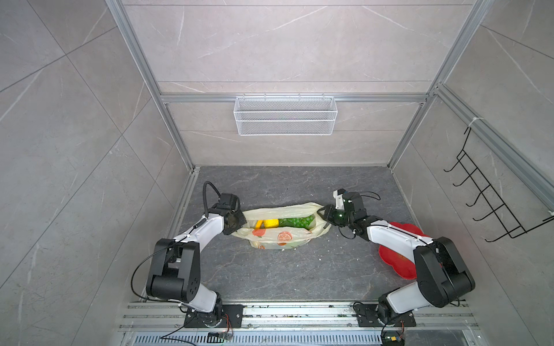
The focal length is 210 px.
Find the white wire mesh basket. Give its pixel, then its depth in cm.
(300, 118), 90.2 cm
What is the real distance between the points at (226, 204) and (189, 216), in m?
0.384
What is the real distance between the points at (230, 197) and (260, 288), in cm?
37.3
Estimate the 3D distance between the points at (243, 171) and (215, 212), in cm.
57.1
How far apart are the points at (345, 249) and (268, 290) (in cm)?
36.5
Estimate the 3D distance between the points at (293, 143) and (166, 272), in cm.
86.4
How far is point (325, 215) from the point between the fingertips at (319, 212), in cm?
10.5
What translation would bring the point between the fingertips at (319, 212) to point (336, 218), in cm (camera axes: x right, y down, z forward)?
4.3, 0.7, -11.2
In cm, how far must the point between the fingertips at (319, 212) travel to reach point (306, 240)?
13.1
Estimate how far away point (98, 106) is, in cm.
65.1
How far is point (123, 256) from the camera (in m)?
0.751
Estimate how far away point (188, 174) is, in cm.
126.4
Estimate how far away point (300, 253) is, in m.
0.902
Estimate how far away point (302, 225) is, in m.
0.958
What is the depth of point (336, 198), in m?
0.849
